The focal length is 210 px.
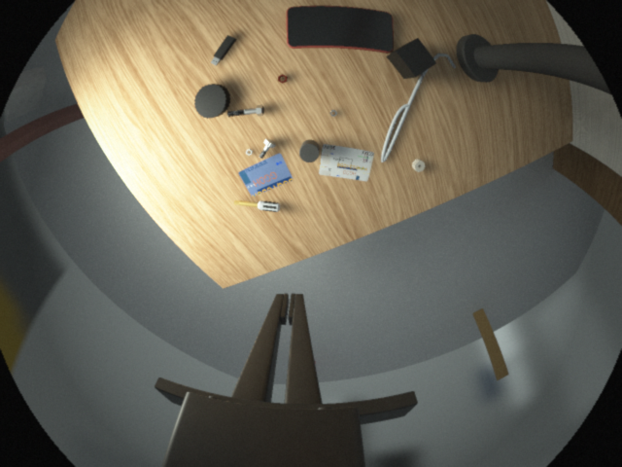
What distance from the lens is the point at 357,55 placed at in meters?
0.217

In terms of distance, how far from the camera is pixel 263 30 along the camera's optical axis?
0.632 feet

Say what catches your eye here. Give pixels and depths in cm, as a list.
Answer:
- gear (418, 164): 30.6 cm
- cap (212, 100): 24.5 cm
- card (345, 162): 32.4 cm
- cylinder (309, 151): 28.4 cm
- screwdriver (261, 205): 36.1 cm
- bolt (266, 149): 30.2 cm

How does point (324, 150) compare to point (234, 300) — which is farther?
point (234, 300)

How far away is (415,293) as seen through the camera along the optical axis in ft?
5.493

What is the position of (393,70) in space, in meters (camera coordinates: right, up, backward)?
(0.124, 0.245, -0.225)

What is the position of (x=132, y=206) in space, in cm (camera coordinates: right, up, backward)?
(-142.0, 21.3, -119.9)

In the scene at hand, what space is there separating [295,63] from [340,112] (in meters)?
0.103

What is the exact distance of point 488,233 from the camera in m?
1.235

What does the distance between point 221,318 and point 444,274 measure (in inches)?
93.20

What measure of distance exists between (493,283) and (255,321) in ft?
8.969

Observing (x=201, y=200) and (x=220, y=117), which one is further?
(x=201, y=200)

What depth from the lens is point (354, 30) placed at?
18.6 cm

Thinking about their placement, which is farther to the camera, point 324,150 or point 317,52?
point 324,150

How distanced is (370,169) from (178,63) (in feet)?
1.274

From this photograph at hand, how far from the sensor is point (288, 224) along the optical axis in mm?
404

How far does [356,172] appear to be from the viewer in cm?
33.4

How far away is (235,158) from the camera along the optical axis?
0.323m
